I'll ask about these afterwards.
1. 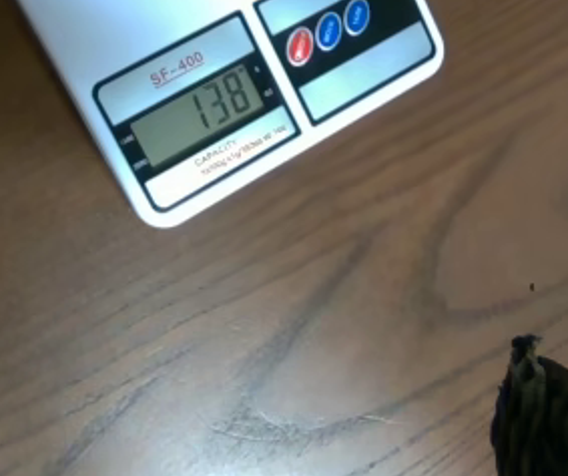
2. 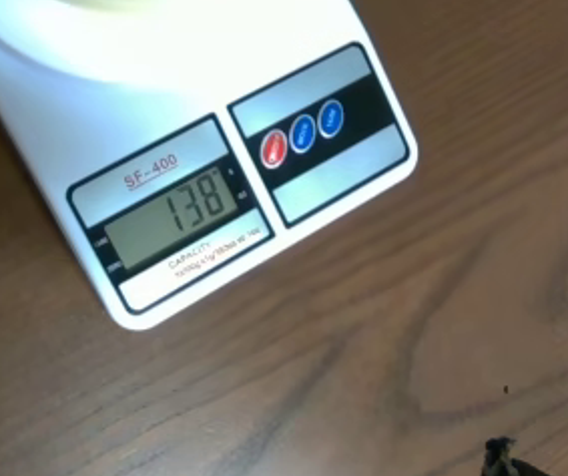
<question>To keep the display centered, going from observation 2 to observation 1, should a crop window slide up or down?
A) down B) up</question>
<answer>B) up</answer>
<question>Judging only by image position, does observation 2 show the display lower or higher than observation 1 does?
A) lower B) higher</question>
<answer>A) lower</answer>
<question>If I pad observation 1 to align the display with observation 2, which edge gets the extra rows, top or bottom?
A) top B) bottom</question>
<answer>A) top</answer>
